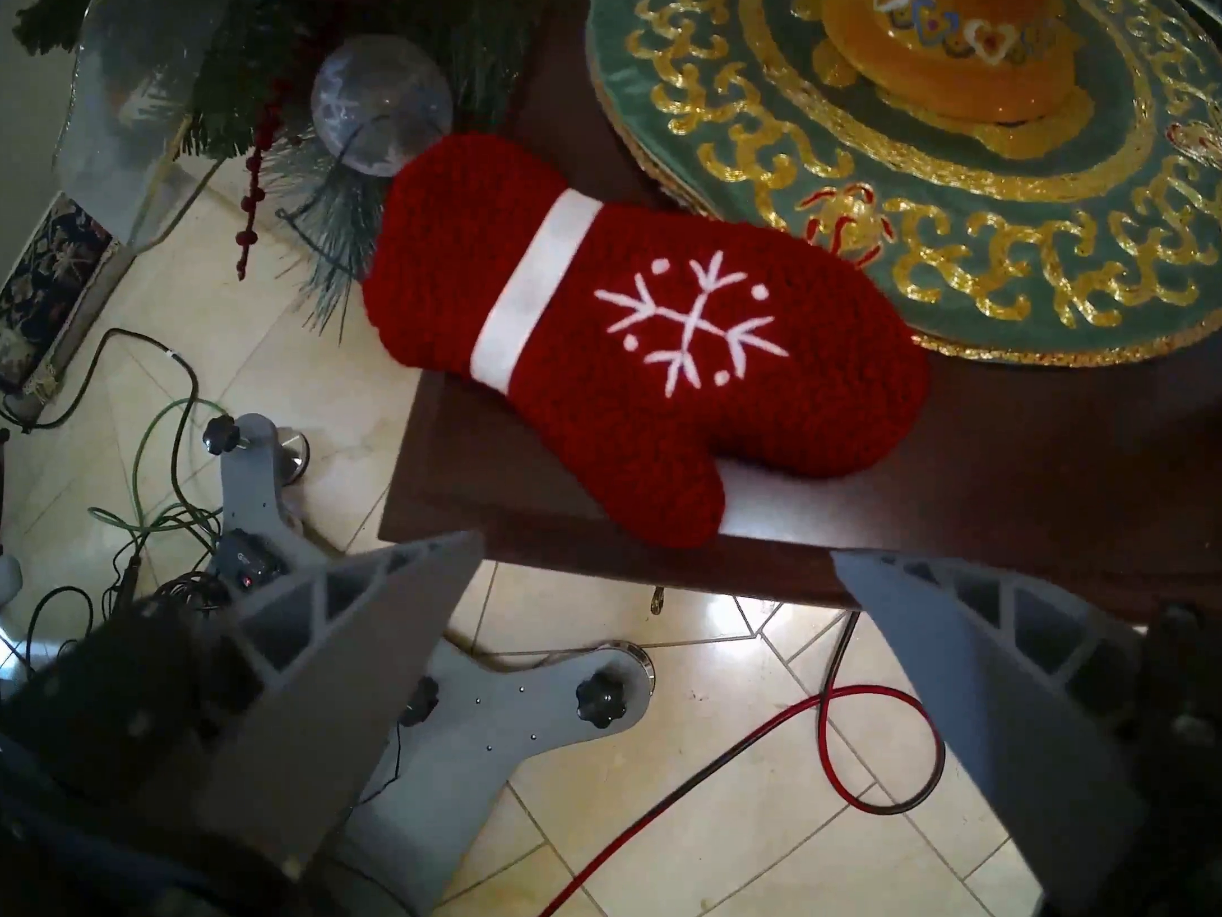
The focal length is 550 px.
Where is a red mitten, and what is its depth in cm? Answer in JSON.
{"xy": [653, 339], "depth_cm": 11.3}
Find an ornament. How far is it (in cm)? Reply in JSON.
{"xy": [379, 92], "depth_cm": 26.8}
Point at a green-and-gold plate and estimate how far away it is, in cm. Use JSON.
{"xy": [1106, 246], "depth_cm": 13.5}
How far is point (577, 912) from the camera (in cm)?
61.2
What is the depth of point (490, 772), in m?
0.616
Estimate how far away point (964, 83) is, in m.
0.149
